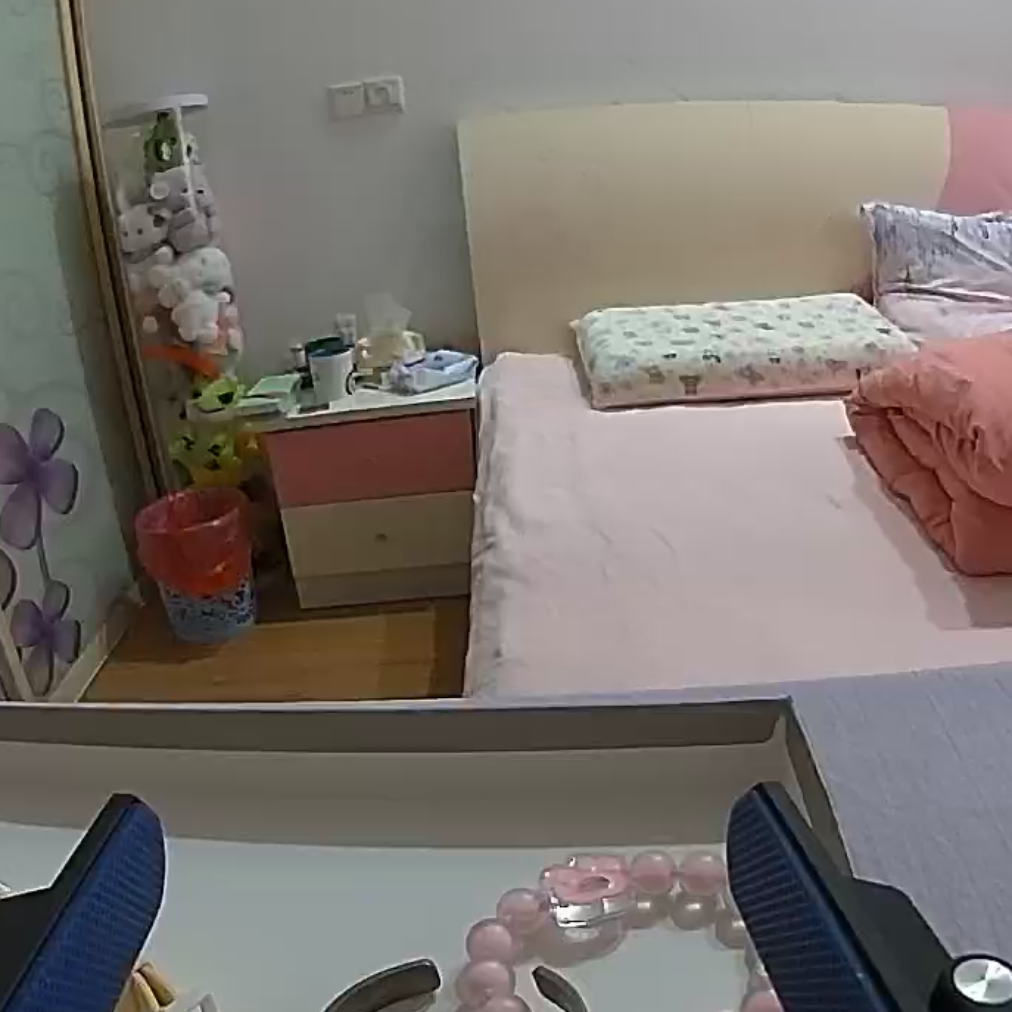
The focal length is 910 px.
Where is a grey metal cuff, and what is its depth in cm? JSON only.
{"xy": [395, 986], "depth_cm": 20.7}
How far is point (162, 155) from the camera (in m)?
1.805
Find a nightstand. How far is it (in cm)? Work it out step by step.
Pixel: (371, 475)
Opposite edges: (366, 391), (384, 600)
Size in the image = √((384 − 366)² + (600 − 391)²) = 210 px
Actual size ≈ 46.1 cm
Distance from the camera = focal length × actual size / size in the image = 910 × 46.1 / 210 = 199.8 cm
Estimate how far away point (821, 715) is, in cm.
29.7
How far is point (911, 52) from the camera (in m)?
1.724
